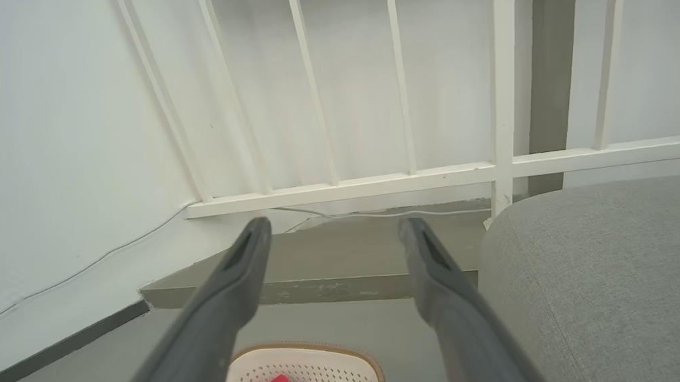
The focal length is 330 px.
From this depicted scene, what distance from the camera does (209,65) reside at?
0.904 metres

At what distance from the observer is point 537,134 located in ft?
3.148

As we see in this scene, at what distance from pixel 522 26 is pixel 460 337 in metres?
1.033

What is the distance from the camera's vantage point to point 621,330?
264mm

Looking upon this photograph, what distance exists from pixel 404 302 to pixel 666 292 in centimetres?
54.8

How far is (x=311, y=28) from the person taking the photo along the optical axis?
0.932 m

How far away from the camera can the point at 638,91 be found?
0.746 metres

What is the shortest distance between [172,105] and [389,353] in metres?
0.781

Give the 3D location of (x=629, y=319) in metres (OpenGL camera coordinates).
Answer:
(0.236, -0.105, -0.267)

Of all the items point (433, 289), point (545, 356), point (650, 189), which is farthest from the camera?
point (650, 189)

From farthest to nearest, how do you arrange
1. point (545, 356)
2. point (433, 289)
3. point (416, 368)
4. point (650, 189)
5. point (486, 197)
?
point (486, 197), point (416, 368), point (650, 189), point (545, 356), point (433, 289)

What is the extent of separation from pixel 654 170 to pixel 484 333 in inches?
43.33

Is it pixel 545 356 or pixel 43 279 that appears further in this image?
pixel 43 279

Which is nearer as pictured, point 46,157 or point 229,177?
point 46,157

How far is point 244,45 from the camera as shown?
95.5 centimetres

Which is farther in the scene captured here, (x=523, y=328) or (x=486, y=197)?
(x=486, y=197)

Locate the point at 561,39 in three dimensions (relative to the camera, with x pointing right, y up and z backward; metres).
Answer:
(0.539, 0.370, -0.819)

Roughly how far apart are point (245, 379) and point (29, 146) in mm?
720

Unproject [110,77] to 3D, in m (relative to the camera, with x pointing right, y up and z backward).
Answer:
(-0.560, 0.280, -0.780)

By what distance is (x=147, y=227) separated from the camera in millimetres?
904

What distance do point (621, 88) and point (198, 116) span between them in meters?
1.043

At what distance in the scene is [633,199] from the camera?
1.296ft

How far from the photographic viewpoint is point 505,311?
0.381 metres
